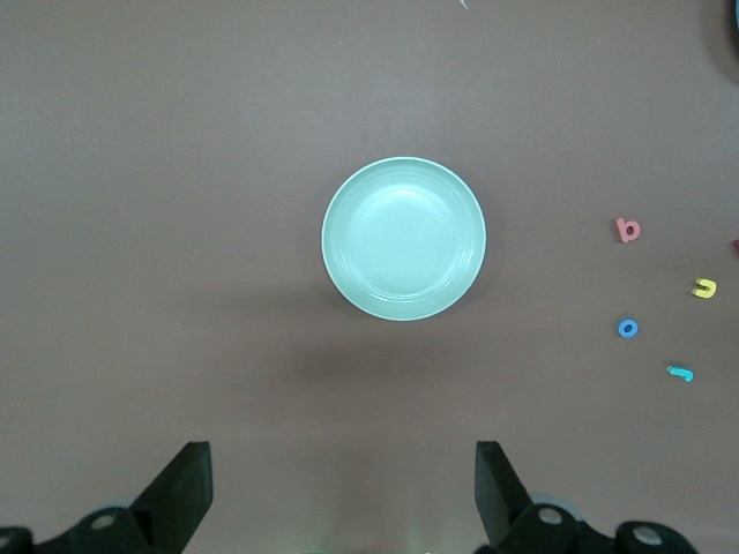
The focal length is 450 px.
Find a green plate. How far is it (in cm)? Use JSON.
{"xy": [404, 224], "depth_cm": 55.4}
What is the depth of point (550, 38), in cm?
51.6
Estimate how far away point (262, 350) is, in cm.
58.9
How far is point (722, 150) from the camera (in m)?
0.545
